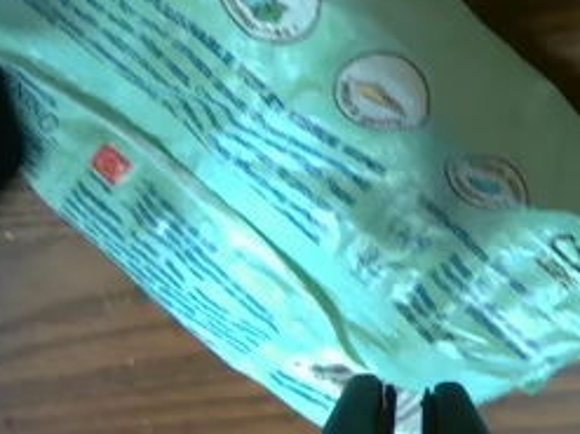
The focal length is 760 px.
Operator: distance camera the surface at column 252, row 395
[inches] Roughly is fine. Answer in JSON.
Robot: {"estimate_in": 7}
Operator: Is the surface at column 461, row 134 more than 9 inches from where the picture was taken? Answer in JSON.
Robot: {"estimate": false}
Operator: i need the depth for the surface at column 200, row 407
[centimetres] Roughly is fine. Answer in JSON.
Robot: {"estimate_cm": 20}
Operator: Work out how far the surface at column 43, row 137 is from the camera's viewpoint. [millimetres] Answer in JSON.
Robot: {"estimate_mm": 125}
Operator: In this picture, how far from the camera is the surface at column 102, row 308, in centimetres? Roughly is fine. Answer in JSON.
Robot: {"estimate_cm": 19}
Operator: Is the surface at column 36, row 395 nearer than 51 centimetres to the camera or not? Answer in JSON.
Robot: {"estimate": true}
